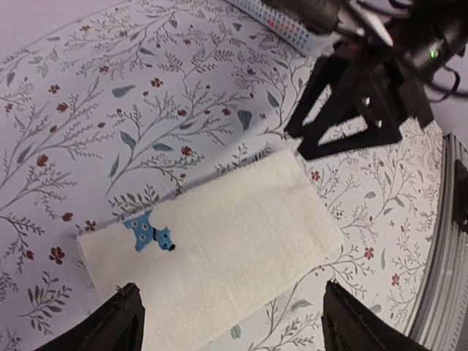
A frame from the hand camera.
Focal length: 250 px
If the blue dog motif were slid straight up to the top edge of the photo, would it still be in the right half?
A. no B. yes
A.
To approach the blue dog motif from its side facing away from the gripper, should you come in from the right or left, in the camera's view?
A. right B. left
B.
